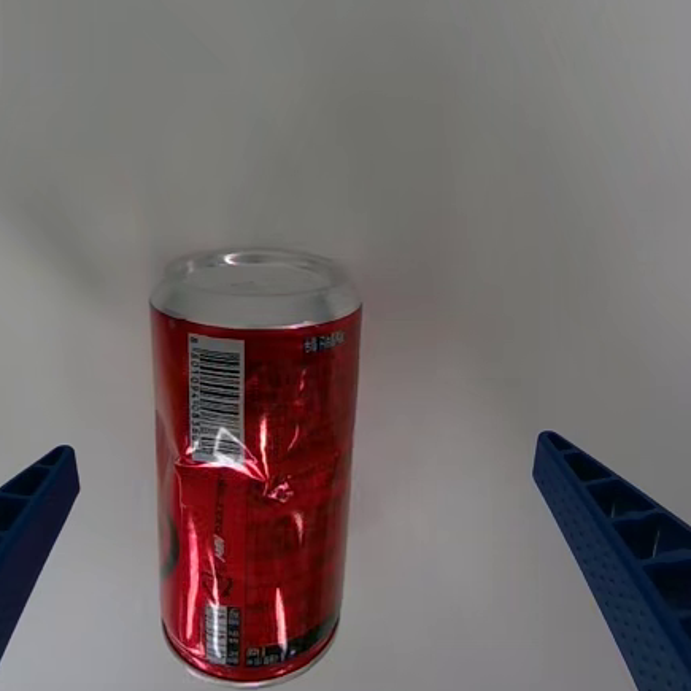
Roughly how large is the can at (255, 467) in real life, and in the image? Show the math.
Actual size ≈ 11.3 cm
Endpoints: (255, 251), (255, 683)
Size in the image = 683 − 251 = 432 px
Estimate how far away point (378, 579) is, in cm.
20.6
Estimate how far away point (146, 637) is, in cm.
22.7
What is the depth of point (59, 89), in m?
0.176
